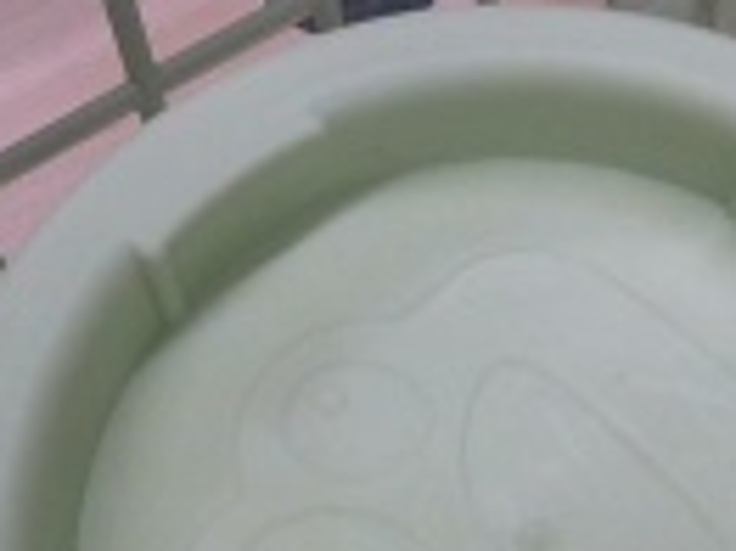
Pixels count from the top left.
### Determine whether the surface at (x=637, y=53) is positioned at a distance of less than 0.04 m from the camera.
no

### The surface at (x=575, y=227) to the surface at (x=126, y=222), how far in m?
approximately 0.032 m

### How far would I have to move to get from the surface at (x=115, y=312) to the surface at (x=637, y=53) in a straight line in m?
approximately 0.042 m

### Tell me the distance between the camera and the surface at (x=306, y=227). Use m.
approximately 0.090 m

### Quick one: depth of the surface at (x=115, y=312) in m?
approximately 0.083 m

